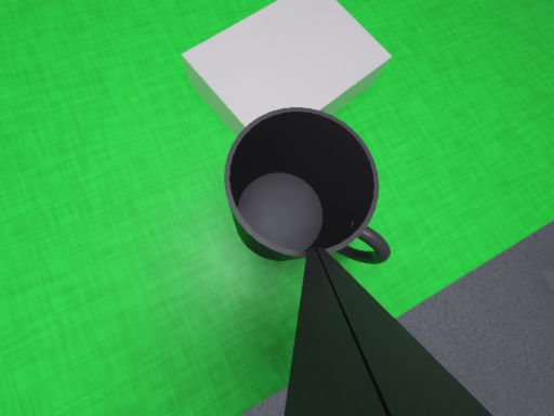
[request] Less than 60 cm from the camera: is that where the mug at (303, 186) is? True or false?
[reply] true
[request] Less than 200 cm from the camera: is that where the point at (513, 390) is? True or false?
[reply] true
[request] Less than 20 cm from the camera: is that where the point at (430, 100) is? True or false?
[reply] false
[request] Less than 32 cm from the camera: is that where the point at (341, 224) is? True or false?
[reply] true
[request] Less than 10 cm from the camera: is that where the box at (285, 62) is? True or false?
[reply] false
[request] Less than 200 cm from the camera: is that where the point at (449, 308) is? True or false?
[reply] true
